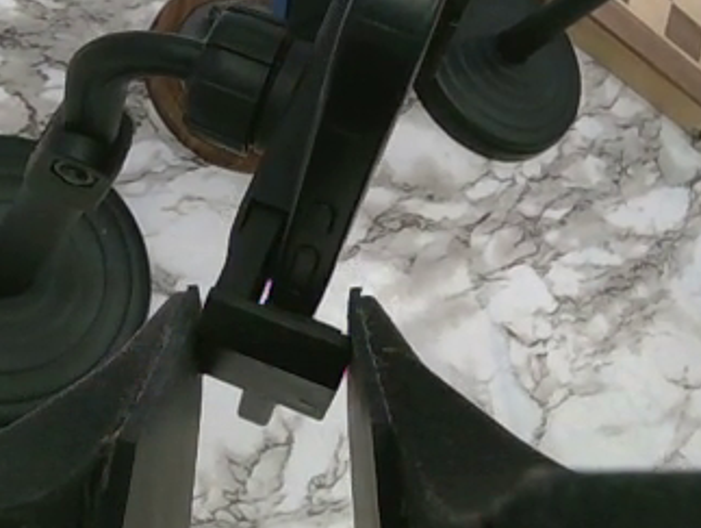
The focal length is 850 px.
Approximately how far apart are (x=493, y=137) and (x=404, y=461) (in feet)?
1.23

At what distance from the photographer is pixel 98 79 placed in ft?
0.55

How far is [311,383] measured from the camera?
0.13 meters

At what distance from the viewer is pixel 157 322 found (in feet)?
0.42

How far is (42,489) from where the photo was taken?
7.0 cm

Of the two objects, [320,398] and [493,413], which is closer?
[320,398]

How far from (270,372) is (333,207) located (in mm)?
29

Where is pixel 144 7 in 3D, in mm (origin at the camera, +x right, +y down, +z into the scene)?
(-93, -115, 371)

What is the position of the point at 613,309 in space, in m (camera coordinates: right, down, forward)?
(0.141, 0.024, 0.467)

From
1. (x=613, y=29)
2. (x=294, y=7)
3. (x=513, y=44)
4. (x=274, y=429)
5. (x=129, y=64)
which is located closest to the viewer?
(x=129, y=64)

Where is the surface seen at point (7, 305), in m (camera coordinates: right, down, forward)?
(-0.122, 0.015, 0.298)

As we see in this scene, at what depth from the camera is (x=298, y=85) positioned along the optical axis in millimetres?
141

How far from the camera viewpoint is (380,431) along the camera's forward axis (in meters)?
0.09

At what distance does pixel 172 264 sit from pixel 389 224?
11.1 cm

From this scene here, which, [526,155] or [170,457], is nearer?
[170,457]

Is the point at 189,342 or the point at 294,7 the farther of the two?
the point at 294,7

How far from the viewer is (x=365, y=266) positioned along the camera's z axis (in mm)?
396

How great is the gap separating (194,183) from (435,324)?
13.1cm

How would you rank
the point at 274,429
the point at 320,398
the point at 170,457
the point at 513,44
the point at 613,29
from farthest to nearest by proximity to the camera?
1. the point at 613,29
2. the point at 513,44
3. the point at 274,429
4. the point at 320,398
5. the point at 170,457

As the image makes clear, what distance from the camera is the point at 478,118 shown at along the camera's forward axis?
43.4 cm

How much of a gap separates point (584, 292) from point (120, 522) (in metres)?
0.41

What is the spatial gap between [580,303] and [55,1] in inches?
11.79

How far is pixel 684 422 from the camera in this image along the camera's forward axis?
0.47 metres
